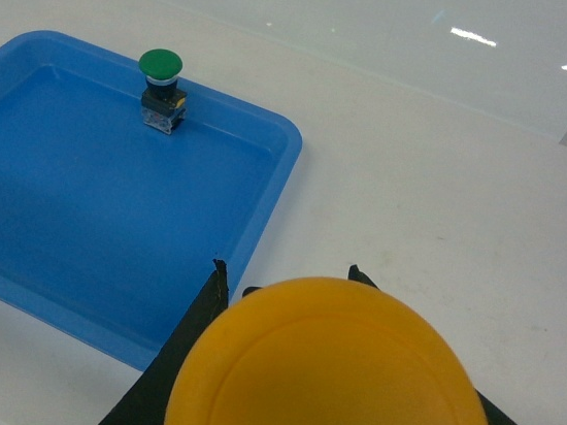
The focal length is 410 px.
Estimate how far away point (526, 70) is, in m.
0.482
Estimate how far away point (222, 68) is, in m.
0.495
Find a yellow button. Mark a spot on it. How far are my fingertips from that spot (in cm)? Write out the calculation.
Where the fingertips would meet: pixel (283, 285), depth ≈ 10.1 cm
Yellow button: pixel (326, 357), depth ≈ 6.5 cm
Forward = object depth - fingertip depth = 6.5 - 10.1 = -3.6 cm
Right of the fingertips ≈ 0.4 cm
Down from the fingertips ≈ 0.3 cm
Distance = √(forward² + right² + down²) = √((-3.6)² + 0.4² + 0.3²) = 3.6 cm
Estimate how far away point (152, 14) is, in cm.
54.9
